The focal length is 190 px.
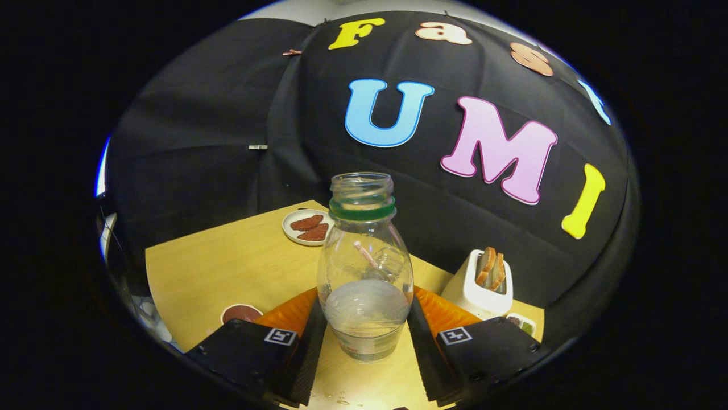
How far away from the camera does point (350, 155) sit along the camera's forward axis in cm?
69.6

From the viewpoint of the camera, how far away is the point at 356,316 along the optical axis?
91 millimetres

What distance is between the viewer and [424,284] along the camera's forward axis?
0.482 m

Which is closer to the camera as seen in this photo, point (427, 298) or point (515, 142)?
point (427, 298)

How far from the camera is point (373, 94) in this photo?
56.7 cm

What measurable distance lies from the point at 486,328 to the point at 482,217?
0.556 m

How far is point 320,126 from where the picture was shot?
28.63 inches

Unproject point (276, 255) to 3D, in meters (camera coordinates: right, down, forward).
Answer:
(-0.260, 0.140, 0.469)

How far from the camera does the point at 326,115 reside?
0.695m

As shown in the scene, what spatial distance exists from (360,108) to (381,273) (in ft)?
2.353

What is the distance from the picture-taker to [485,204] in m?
0.508

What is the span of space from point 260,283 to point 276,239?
0.670 feet

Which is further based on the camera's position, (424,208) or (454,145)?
(424,208)

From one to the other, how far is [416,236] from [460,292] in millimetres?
384

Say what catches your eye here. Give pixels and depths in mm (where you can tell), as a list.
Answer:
- white plate (293,234): 566 mm
- wooden table (227,267): 361 mm
- clear uncapped bottle (365,267)
- dark red round coaster (241,312)
- white toaster (479,288): 269 mm

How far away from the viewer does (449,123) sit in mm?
490

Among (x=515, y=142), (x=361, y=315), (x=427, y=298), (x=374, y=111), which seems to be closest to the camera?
(x=361, y=315)

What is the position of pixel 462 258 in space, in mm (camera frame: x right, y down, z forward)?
(331, 185, 585)
